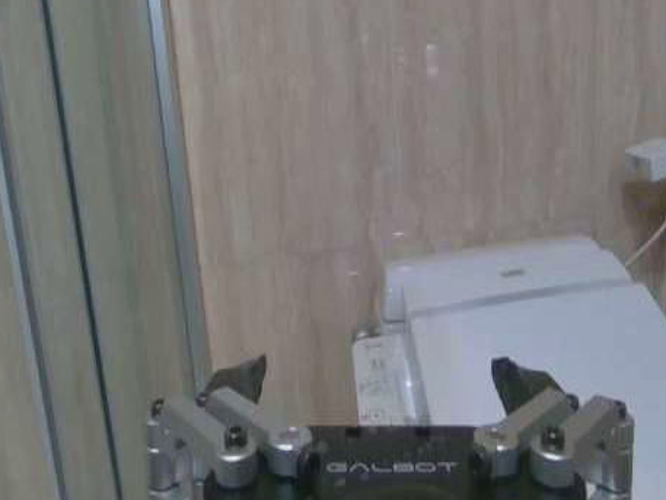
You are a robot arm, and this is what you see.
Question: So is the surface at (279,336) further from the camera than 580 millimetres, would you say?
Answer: yes

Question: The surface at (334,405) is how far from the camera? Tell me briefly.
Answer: Close to 1087 millimetres.

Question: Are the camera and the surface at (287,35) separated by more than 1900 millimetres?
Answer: no

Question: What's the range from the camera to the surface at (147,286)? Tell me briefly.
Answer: It's roughly 963 millimetres from the lens.

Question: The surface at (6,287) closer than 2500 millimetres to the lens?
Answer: yes

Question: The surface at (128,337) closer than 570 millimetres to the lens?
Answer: no

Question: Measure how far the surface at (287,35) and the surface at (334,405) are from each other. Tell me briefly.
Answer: Close to 615 millimetres.

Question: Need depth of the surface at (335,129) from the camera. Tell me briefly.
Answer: That's 996 millimetres.

